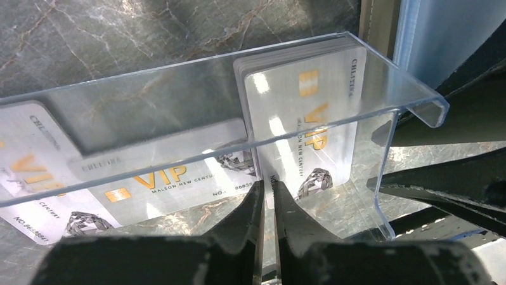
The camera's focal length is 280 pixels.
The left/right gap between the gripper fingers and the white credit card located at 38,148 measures 10 cm to the left.
